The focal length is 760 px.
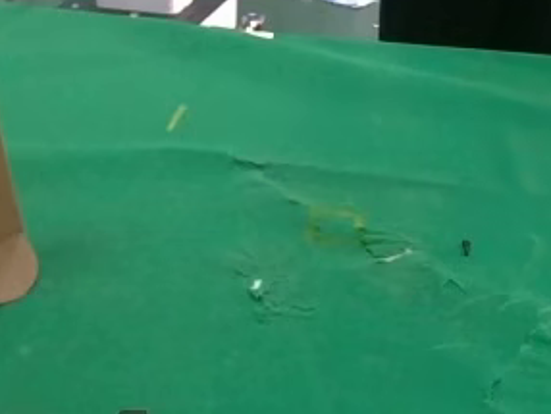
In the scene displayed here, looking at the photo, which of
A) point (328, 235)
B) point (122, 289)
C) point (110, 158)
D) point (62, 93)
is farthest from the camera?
point (62, 93)

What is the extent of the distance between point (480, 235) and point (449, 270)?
49mm

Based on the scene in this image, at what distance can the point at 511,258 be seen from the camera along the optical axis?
46.4 centimetres

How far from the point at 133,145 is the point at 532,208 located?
0.30m

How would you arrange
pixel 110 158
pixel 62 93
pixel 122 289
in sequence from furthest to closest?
pixel 62 93 → pixel 110 158 → pixel 122 289

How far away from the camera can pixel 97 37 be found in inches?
31.40

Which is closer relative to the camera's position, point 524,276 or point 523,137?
point 524,276

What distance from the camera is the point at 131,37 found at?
31.56 inches

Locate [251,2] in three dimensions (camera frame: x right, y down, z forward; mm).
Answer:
(-117, -1006, 3667)

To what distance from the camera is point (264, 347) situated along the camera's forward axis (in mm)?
388

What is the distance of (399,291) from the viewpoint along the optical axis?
0.43m

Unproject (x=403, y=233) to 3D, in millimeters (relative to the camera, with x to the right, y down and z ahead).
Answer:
(83, 17, 487)

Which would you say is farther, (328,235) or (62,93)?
(62,93)

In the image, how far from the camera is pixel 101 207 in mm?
507

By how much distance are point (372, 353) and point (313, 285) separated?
2.52 inches

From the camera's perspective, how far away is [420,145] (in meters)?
0.60

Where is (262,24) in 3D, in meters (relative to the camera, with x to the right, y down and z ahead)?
(-0.055, -0.829, 3.374)

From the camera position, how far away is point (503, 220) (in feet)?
1.65

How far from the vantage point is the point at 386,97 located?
0.68m

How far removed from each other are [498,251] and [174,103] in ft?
1.04

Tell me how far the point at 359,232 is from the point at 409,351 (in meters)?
0.12

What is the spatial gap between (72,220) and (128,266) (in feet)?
0.22
